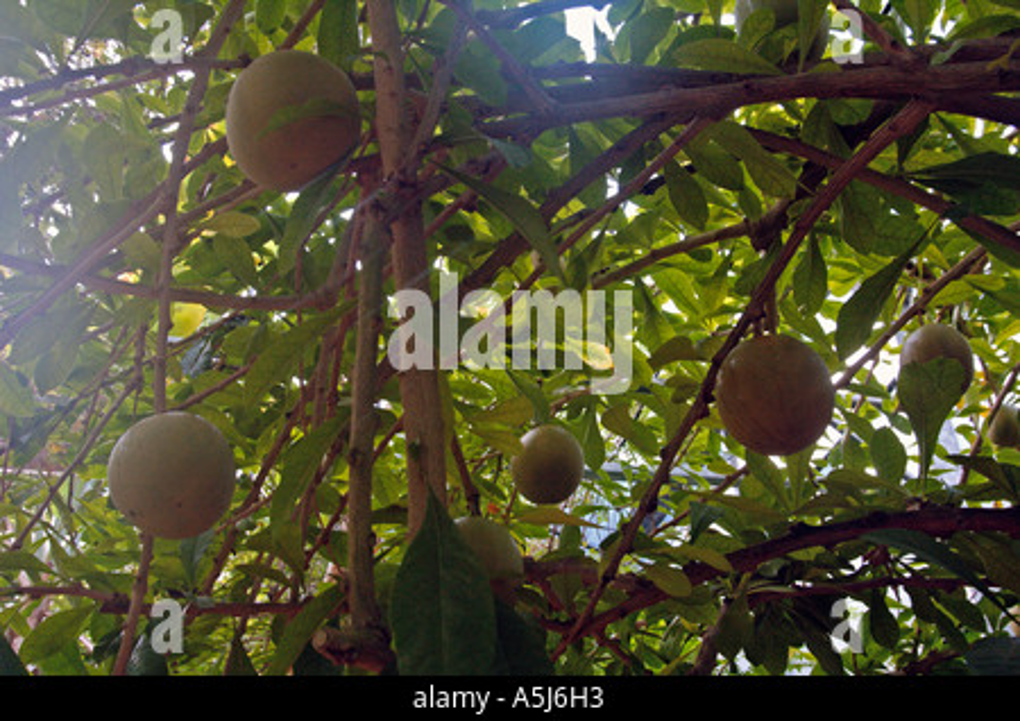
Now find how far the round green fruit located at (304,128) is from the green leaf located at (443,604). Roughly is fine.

A string stretched from the green leaf located at (443,604) to the round green fruit located at (304,128) would measure 53 centimeters.

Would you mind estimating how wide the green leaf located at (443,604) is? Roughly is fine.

From the image, the width of the green leaf located at (443,604) is estimated at 8 centimeters.

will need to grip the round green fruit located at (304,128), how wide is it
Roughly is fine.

Edge to edge, the round green fruit located at (304,128) spans 14 centimeters.

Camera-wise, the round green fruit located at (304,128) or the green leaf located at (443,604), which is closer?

Between the round green fruit located at (304,128) and the green leaf located at (443,604), the one that comes first in depth is the green leaf.

